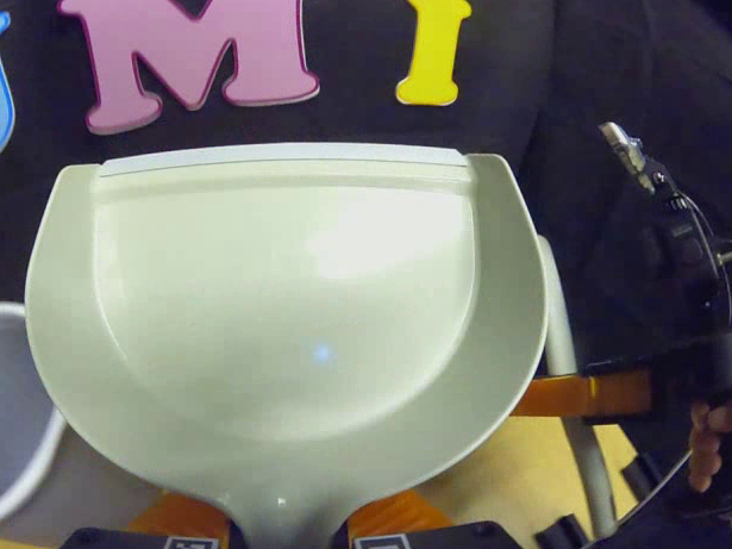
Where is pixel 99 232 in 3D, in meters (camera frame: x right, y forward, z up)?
(-0.108, 0.128, 0.023)

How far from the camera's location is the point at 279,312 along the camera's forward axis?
142 millimetres

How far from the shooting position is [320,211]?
0.486 feet

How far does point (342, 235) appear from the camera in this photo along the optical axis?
15.0 centimetres

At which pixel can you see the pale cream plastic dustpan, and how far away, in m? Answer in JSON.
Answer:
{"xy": [281, 307], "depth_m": 0.142}

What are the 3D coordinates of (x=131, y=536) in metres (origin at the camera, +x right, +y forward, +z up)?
(-0.052, 0.056, -0.070)

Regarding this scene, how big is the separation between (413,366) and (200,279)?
0.307 feet

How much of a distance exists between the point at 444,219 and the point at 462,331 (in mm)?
54

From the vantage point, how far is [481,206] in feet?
0.54

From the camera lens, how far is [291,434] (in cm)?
13.1

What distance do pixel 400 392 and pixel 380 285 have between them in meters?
0.05

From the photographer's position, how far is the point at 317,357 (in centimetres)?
14.2

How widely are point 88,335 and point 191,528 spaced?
0.09 m

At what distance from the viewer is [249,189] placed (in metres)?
0.14

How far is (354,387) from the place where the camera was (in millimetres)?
142
